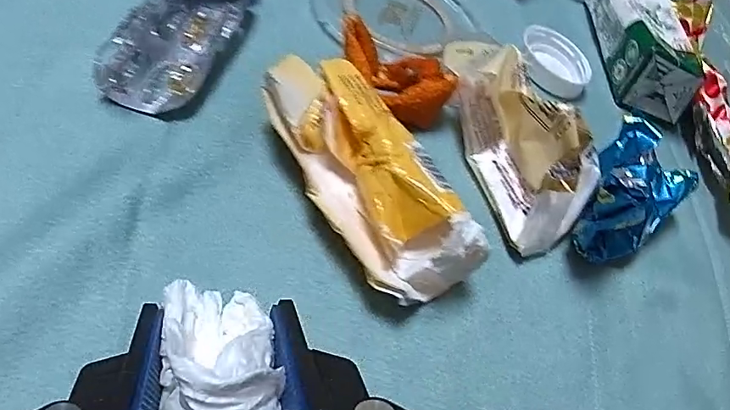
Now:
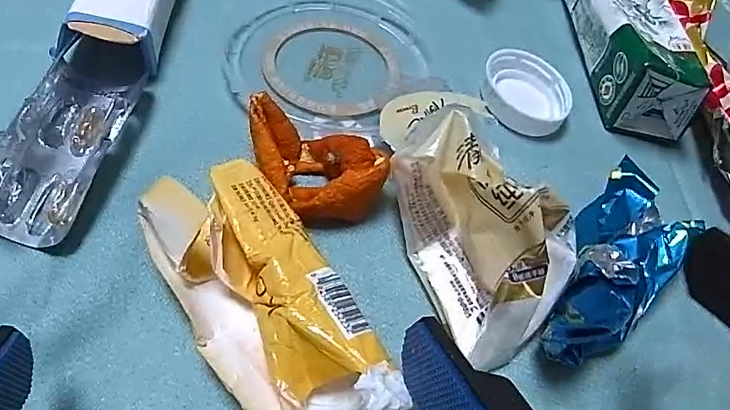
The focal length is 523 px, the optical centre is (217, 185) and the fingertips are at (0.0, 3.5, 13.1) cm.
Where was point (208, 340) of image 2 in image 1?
[317, 191]
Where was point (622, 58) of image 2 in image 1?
[634, 45]
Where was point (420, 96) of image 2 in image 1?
[474, 44]
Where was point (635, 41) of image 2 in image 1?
[645, 33]
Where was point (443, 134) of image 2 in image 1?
[500, 61]
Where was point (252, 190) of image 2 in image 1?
[353, 81]
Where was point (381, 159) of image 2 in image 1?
[450, 77]
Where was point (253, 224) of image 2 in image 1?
[357, 105]
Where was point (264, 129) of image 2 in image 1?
[357, 43]
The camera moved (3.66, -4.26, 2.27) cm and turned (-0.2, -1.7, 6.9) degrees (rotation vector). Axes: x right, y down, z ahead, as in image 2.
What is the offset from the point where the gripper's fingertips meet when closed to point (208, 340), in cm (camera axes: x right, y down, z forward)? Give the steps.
Same point in image 1: (317, 191)
Lens distortion: small
With the camera's turn undone = (317, 191) rotated by (0.2, 1.7, -6.9) degrees = (333, 176)
Disparity in y = 176 − 340 = -164 px
Pixels from centre = 176 − 185 = -9 px
Depth = (focal length × move down − pixels from centre × move ahead) ÷ disparity = (523 × (-4.26) − (-9) × 2.27) ÷ (-164) = (-2227.98 − (-20.43)) ÷ (-164) = -2207.55 ÷ (-164) = 13.5 cm
Right of the camera = (x − centre x) × depth ÷ focal length = (208 − 217) × 13.5 ÷ 523 = -0.2 cm
Down from the camera = (y − centre y) × depth ÷ focal length = (340 − 185) × 13.5 ÷ 523 = 4.0 cm
Offset = (right, down, depth) − fingertips = (-0.2, 4.0, 13.5) − (0.0, 3.5, 13.1) = (-0.2, 0.5, 0.4) cm
Between the fingers? yes
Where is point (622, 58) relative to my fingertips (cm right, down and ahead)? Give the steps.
Same point in image 1: (634, 45)
Lens distortion: too large to triangulate
Depth by eye ≈ 16.1 cm
Right of the camera ≈ 16.5 cm
Down from the camera ≈ -5.2 cm
Offset = (right, down, depth) − fingertips = (16.5, -5.2, 16.1) − (0.0, 3.5, 13.1) = (16.5, -8.7, 3.0) cm
Between the fingers? no
